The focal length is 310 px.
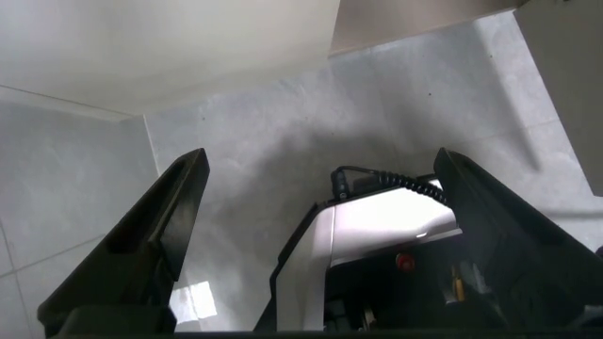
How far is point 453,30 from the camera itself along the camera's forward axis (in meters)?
0.681

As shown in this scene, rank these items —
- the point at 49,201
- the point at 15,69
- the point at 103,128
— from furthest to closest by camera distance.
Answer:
the point at 103,128
the point at 49,201
the point at 15,69

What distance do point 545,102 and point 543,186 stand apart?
199mm

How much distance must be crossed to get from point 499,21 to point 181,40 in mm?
693

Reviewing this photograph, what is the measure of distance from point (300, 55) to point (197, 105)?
12.23 inches

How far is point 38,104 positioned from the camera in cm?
41.3

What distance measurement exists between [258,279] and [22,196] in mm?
508

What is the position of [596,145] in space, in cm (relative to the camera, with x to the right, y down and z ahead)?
(50.8, -4.7, 51.6)

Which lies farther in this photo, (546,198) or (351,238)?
(546,198)

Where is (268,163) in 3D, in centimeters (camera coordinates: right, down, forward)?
(-7.4, -2.2, 71.7)

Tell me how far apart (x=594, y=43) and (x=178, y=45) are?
58.6 centimetres

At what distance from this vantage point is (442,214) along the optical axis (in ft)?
1.576

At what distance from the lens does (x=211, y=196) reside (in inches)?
28.56

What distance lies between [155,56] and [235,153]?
37.7cm

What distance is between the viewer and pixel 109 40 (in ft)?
0.934

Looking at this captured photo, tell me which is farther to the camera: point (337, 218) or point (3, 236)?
point (337, 218)

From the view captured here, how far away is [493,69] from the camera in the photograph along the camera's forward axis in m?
0.685

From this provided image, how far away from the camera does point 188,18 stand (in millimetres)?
287

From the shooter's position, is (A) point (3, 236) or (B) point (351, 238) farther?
(B) point (351, 238)

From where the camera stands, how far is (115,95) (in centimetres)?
44.9

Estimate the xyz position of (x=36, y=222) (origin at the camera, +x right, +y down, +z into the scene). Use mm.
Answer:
(-337, 64, 383)

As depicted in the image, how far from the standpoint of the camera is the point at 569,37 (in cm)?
47.8

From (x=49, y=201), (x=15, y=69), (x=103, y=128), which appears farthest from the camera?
(x=103, y=128)
